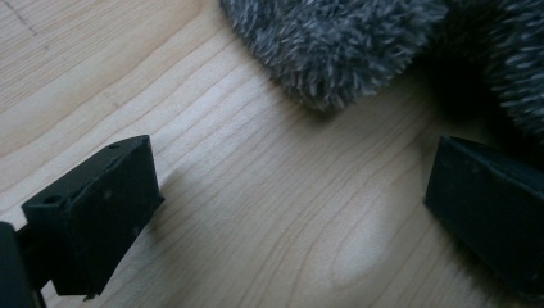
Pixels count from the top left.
**Question:** Say the depth of the surface at <483, 25>. Roughly is fine. Reply in plain English.
**Answer:** Maybe 3 inches.

**Question:** What distance separates the cloth at <340, 44> from the surface at <483, 25>? Roughly is fine. Reply in plain English.
**Answer:** They're about 2 inches apart.

**Question:** Of the surface at <332, 191> and the cloth at <340, 44>, which has the smaller depth? Reply in plain English.
**Answer:** Going with the cloth at <340, 44>.

**Question:** How far away does the surface at <181, 22> sit from the point where this was shot? Roughly is fine. Reply in plain English.
**Answer:** That's 5 inches.

**Question:** distance from camera to the surface at <306, 44>? Roughly is fine. Reply in plain English.
**Answer:** About 4 inches from the camera.

**Question:** Check whether the distance from the camera to the surface at <170, 257> exceeds 5.9 inches.
**Answer:** Nope.

**Question:** How far away from the viewer does the surface at <339, 213> sit? Roughly is fine. Reply in plain English.
**Answer:** Estimated at 4 inches.

